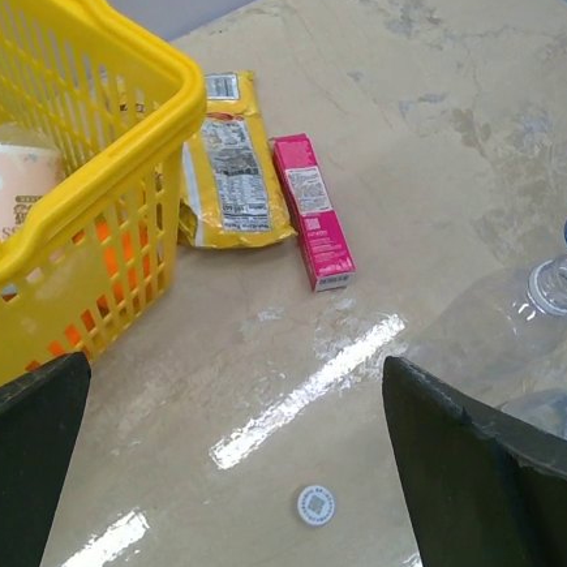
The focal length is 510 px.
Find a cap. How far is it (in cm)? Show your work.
Location: (314, 505)
Edges: (316, 485), (316, 525)
Size in the image = 525 - 485 = 40 px
Real size ≈ 2.9 cm
Depth = focal length · real size / size in the image = 510 · 2.9 / 40 = 37.0 cm
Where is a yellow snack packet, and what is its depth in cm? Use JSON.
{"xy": [233, 206], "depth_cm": 47.9}
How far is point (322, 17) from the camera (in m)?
0.654
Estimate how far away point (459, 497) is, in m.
0.097
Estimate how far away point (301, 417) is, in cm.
43.2
